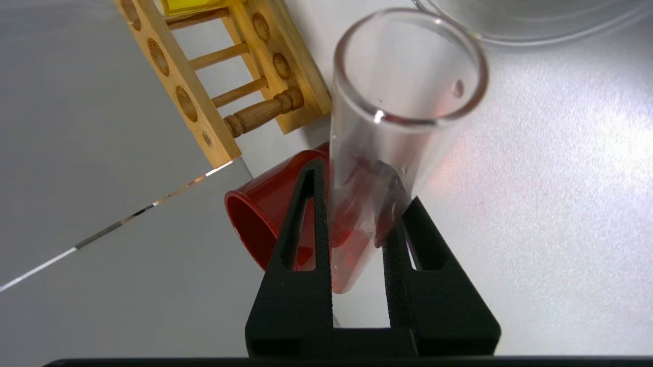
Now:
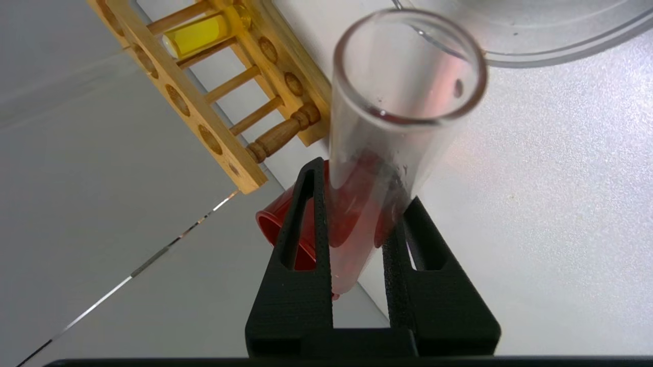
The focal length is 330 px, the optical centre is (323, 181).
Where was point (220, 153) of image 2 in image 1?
[195, 120]
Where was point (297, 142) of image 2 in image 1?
[275, 130]
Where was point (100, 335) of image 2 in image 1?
[26, 309]
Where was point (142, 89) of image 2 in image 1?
[119, 53]
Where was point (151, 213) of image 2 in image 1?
[108, 183]
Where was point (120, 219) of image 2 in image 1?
[72, 185]
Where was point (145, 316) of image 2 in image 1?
[82, 293]
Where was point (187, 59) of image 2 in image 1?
[176, 21]
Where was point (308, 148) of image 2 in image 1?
[286, 136]
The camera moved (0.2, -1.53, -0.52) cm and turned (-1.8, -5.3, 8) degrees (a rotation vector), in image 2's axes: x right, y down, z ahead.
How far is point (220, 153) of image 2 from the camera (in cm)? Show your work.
In image 1: (195, 120)
Lens distortion: small
With the camera's turn undone = (195, 120) rotated by (1.8, 5.3, -8) degrees = (221, 127)
Shift in y = 127 − 153 = -26 px
Pixels from centre = 127 − 181 = -54 px
Depth = (focal length × move down − pixels from centre × move ahead) ÷ shift = (330 × (-1.53) − (-54) × (-0.52)) ÷ (-26) = (-504.9 − 28.08) ÷ (-26) = -532.98 ÷ (-26) = 20.5 cm
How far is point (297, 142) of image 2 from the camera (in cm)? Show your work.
In image 1: (275, 130)
Lens distortion: small
With the camera's turn undone = (275, 130) rotated by (1.8, 5.3, -8) degrees = (298, 125)
Shift in y = 125 − 142 = -17 px
Pixels from centre = 125 − 181 = -56 px
Depth = (focal length × move down − pixels from centre × move ahead) ÷ shift = (330 × (-1.53) − (-56) × (-0.52)) ÷ (-17) = (-504.9 − 29.12) ÷ (-17) = -534.02 ÷ (-17) = 31.4 cm
